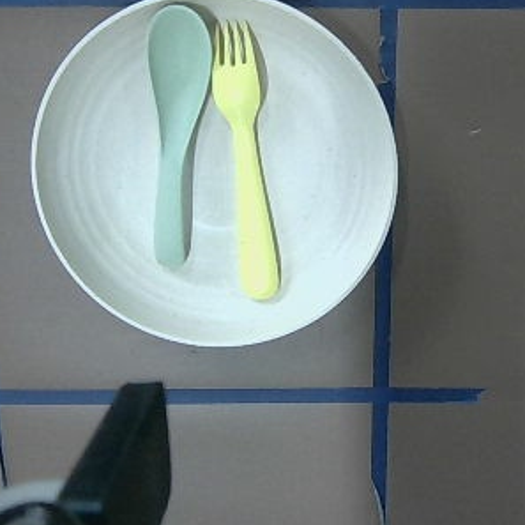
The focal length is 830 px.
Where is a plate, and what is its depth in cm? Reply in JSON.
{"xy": [329, 158], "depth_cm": 46.9}
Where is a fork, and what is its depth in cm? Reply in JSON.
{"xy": [235, 83], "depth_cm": 44.3}
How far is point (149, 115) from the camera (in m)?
0.462
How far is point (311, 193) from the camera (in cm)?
47.5
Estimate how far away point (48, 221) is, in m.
0.446
